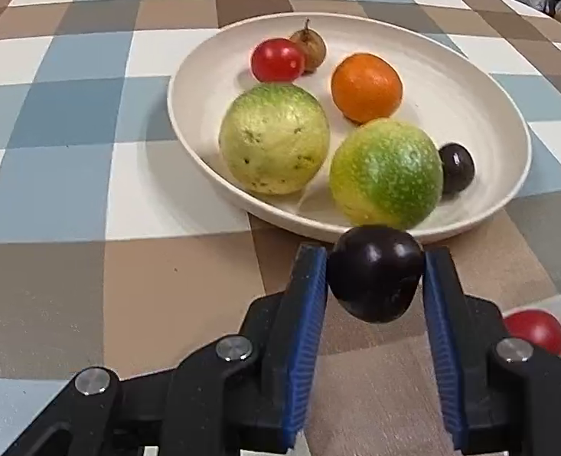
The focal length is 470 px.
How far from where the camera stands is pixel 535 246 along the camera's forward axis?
0.213 meters

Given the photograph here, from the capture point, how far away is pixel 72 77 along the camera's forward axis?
276 millimetres

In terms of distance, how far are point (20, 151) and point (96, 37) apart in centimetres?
12.8

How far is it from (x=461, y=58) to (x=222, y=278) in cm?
21.2

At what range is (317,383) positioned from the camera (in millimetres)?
166

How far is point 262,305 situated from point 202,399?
3.4cm

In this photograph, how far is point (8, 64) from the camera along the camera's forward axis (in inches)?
10.98

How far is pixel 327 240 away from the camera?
0.618 feet

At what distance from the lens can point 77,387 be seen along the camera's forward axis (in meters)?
0.077

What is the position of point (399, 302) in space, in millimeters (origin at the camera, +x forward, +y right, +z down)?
(119, 30, 20)

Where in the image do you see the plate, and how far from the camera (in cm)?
(495, 109), 25.8 cm

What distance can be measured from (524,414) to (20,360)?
16.8cm

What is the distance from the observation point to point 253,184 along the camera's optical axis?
0.200 m

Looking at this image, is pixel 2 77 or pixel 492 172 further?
pixel 2 77

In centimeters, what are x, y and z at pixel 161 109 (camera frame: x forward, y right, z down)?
(26.1, -7.0, -6.5)

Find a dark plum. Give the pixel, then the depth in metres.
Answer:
(374, 283), 0.116 metres

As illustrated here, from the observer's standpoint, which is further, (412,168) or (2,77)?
(2,77)

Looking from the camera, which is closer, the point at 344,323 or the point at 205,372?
the point at 205,372

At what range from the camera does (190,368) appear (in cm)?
8.2
